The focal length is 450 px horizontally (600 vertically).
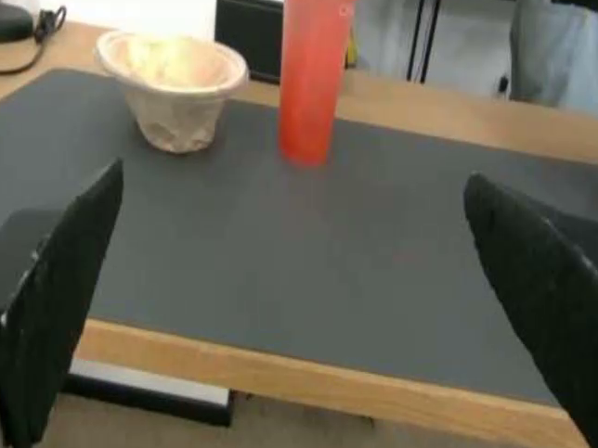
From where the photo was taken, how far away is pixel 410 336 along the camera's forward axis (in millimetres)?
304

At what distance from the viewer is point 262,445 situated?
4.123ft

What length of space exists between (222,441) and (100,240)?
1.214 m

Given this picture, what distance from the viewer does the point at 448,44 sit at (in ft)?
10.651

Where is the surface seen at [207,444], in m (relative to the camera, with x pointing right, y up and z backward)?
(-0.247, -0.445, -1.221)

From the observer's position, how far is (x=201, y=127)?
44.0 cm

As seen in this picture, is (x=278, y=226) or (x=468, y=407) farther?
(x=278, y=226)

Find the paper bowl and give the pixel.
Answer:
(175, 85)

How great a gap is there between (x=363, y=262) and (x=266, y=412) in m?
1.065

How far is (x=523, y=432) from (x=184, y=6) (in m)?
0.787

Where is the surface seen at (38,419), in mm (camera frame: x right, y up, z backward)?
(-51, -29, -86)

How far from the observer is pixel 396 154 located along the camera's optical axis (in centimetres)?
55.4

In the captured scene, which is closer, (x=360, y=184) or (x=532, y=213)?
(x=532, y=213)

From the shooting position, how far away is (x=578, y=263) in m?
0.095

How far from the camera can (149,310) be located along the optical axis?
0.278m

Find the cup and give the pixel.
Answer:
[316, 40]

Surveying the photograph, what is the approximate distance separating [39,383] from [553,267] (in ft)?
0.353

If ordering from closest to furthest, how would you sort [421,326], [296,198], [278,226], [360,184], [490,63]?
[421,326] < [278,226] < [296,198] < [360,184] < [490,63]

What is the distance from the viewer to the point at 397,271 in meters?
0.361
